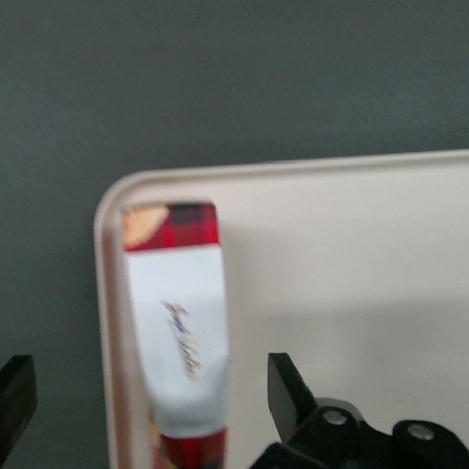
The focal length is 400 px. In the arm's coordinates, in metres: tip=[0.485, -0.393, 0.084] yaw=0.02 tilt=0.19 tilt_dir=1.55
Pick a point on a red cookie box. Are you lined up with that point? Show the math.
Red cookie box: at (181, 329)
Where the gripper would land: (149, 350)
Gap right in the picture ≈ 0.014 m
Gap up in the picture ≈ 0.009 m
Picture right, in the arm's axes = (cos(yaw), sin(yaw)) = (cos(0.02), sin(0.02)) = (1.000, 0.020)
Picture up, in the arm's axes = (-sin(yaw), cos(yaw)) = (-0.020, 1.000)
Move = gap right × picture right + gap up × picture up = 0.014 × (1.000, 0.020) + 0.009 × (-0.020, 1.000) = (0.014, 0.009) m
New position = tip + move = (0.485, -0.393) + (0.014, 0.009) = (0.499, -0.384) m
Length of the move = √(0.014² + 0.009²) = 0.017 m
Lined up (within 0.02 m)? 0.017 < 0.02, so yes
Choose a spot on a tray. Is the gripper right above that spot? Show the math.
Tray: at (360, 242)
Where the gripper would land: (149, 350)
Gap right in the picture ≈ 0.124 m
Gap up in the picture ≈ 0.044 m
Picture right, in the arm's axes = (cos(yaw), sin(yaw)) = (cos(0.02), sin(0.02)) = (1.000, 0.020)
Picture up, in the arm's axes = (-sin(yaw), cos(yaw)) = (-0.020, 1.000)
Move = gap right × picture right + gap up × picture up = 0.124 × (1.000, 0.020) + 0.044 × (-0.020, 1.000) = (0.123, 0.046) m
New position = tip + move = (0.485, -0.393) + (0.123, 0.046) = (0.608, -0.347) m
Length of the move = √(0.123² + 0.046²) = 0.131 m
Lined up (within 0.02 m)? 0.131 ≥ 0.02, so no
